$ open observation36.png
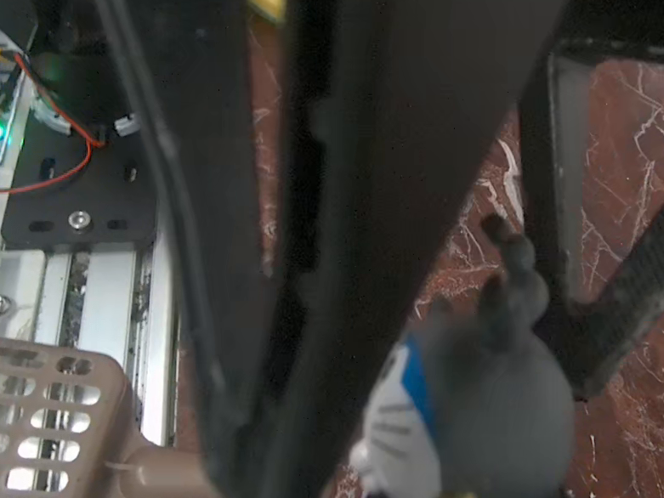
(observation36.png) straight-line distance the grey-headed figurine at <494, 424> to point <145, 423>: 27.0 cm.
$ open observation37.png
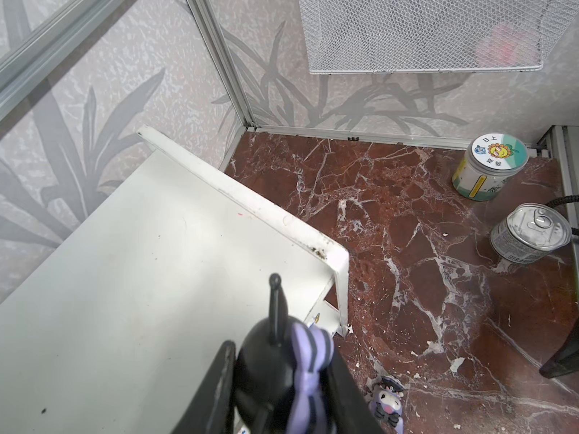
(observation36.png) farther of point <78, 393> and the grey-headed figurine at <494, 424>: Point <78, 393>.
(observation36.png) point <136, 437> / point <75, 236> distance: 10.5 cm.
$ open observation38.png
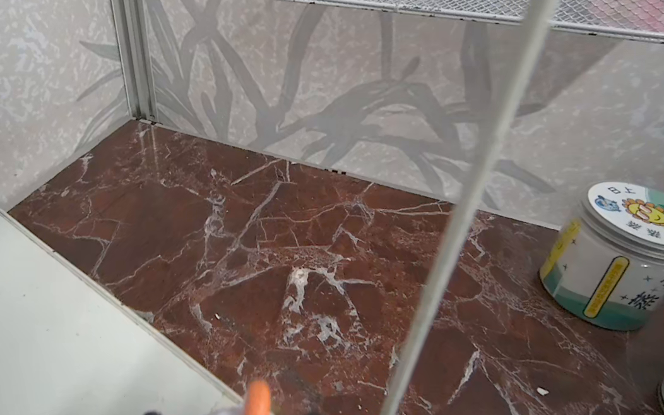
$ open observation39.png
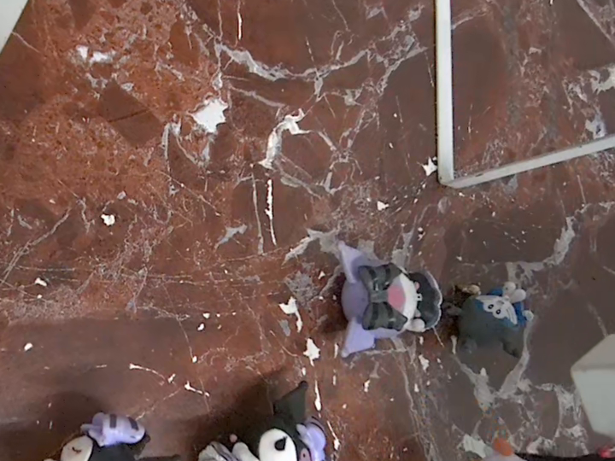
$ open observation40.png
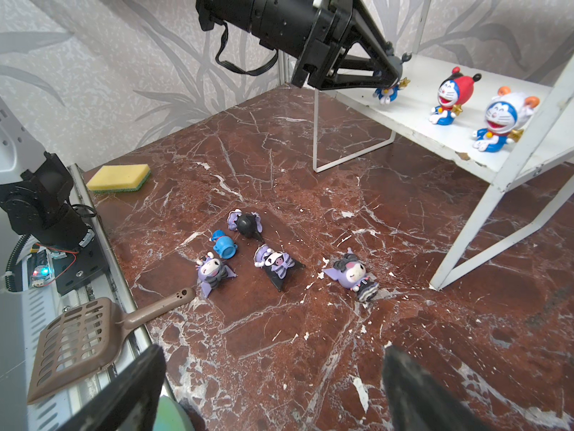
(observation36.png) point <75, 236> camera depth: 34.3 cm.
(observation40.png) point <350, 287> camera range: 31.4 cm.
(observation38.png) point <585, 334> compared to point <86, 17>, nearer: Point <585, 334>.
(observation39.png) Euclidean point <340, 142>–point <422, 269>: 8.7 cm.
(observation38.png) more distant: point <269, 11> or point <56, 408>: Point <269, 11>.
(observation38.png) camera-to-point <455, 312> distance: 40.6 cm.
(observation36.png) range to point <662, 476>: 32.9 cm.
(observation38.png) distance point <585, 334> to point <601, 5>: 24.3 cm.
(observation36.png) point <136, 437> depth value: 30.5 cm.
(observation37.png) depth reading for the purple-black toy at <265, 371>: 7.3 cm.
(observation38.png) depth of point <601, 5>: 36.8 cm.
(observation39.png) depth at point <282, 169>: 32.0 cm.
